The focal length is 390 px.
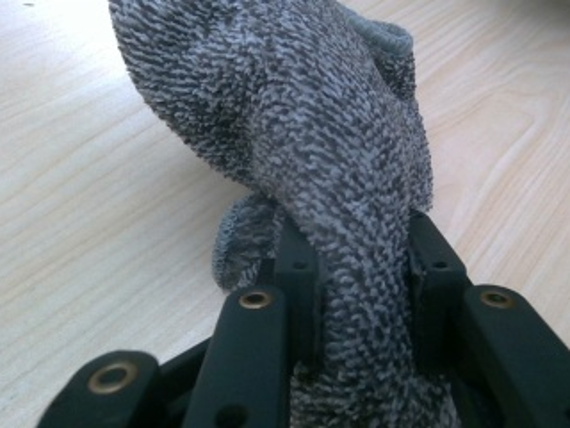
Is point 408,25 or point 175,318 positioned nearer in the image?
point 175,318

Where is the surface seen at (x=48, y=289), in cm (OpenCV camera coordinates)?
(-8.4, 2.7, 14.6)

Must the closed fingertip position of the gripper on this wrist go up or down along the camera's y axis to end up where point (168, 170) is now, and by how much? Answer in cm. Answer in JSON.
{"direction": "up", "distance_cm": 2.7}

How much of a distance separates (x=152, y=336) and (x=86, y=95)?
12.1cm

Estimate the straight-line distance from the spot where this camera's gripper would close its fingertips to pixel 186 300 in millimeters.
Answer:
69

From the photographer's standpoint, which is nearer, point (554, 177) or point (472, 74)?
point (554, 177)

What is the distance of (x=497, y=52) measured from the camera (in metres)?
0.23

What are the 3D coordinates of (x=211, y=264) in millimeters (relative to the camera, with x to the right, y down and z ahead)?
(-28, 20, 152)

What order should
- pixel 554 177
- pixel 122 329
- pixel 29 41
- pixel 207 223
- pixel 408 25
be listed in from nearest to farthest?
pixel 122 329 < pixel 207 223 < pixel 554 177 < pixel 29 41 < pixel 408 25

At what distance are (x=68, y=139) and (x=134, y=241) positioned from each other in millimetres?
60

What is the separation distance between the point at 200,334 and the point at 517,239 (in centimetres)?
14.1

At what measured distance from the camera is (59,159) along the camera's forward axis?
172 millimetres

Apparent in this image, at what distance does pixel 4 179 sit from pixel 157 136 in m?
0.06

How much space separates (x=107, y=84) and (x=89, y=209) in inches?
2.74

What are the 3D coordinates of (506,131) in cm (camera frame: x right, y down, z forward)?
(11.9, -4.5, 19.7)

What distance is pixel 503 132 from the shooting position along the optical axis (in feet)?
0.65

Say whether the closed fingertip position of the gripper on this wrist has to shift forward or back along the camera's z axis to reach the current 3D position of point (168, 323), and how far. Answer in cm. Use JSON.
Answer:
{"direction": "forward", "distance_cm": 2.9}

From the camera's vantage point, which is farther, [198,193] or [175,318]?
[198,193]

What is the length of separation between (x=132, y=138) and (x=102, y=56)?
0.06 m

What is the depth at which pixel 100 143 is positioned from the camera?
0.18 metres

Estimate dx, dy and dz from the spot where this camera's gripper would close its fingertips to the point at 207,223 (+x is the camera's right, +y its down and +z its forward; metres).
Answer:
(-0.051, -0.004, 0.049)

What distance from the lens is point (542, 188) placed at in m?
0.18

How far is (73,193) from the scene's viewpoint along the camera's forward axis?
16.5 cm

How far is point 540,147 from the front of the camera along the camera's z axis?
0.19 metres

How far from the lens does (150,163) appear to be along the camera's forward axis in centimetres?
17.4

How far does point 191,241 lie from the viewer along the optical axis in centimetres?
15.7

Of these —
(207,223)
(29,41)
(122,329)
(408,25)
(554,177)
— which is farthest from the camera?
(408,25)
